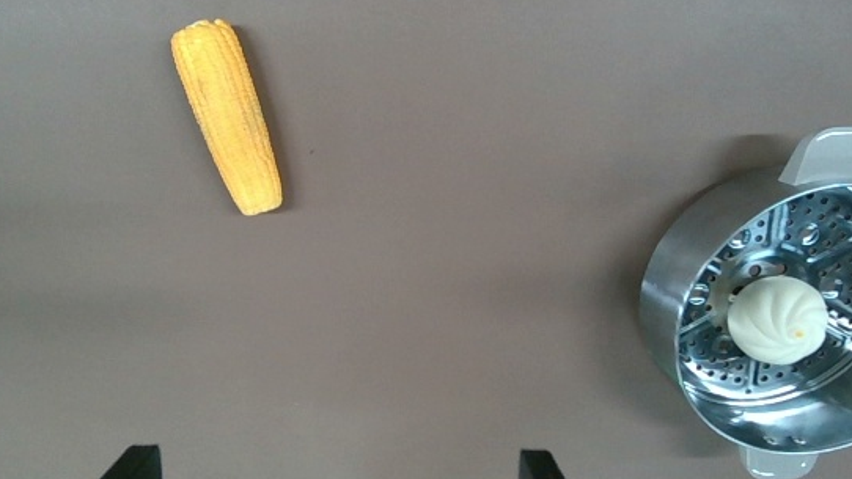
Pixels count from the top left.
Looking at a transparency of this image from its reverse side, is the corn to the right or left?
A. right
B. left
A.
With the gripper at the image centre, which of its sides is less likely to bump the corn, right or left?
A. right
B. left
A.
